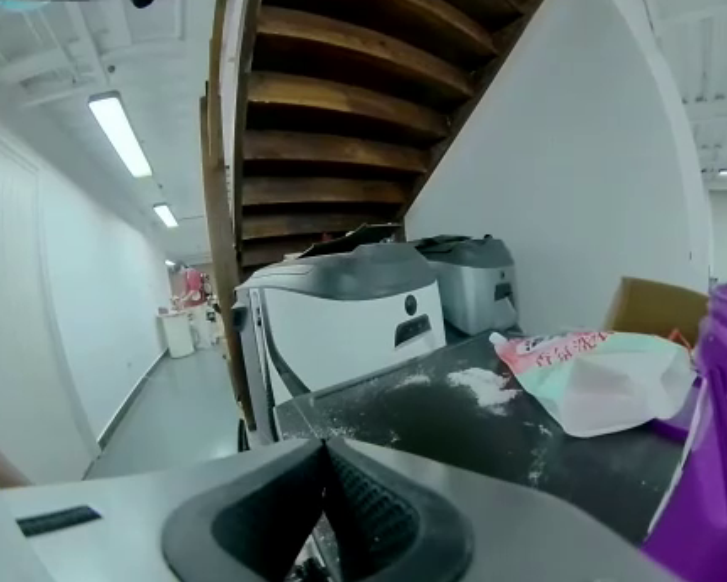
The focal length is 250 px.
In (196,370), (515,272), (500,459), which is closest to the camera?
(500,459)

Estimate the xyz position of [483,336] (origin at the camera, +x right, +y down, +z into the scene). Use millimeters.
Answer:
(264, 95, 533)

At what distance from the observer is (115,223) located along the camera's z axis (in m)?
2.216

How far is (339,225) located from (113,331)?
2480 millimetres

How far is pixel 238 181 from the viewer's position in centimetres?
113.8

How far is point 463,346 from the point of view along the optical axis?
49.4 cm

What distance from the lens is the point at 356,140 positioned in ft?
4.381

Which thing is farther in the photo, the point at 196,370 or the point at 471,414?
the point at 196,370

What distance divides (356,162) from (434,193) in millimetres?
562

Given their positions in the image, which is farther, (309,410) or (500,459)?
(309,410)

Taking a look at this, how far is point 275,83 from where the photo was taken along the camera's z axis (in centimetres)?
88.1

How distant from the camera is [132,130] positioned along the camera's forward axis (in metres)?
1.237

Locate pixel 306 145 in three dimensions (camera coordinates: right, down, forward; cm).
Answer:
(-27.3, -74.2, 119.3)

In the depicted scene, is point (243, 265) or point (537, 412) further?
point (243, 265)

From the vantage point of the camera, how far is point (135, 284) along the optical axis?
2.660m

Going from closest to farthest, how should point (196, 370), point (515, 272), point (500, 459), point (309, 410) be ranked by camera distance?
point (500, 459) → point (309, 410) → point (515, 272) → point (196, 370)

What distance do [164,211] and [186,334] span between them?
1.963 meters

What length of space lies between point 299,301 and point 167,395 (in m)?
2.605

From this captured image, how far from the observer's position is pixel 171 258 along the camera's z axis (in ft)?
11.321

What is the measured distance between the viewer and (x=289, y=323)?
601 mm

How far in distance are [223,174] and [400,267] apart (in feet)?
4.633

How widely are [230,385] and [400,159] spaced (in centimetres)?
253.5

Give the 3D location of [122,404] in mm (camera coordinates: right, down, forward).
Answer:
(-2250, 1026, 1614)
